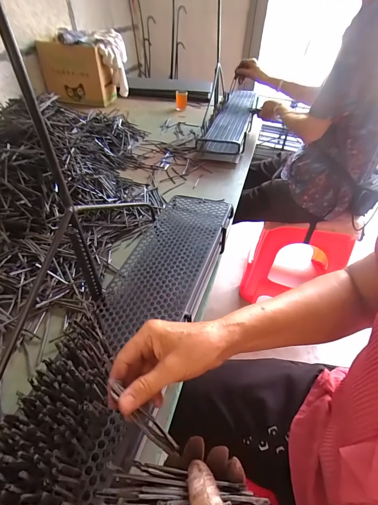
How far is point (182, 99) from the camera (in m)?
1.278
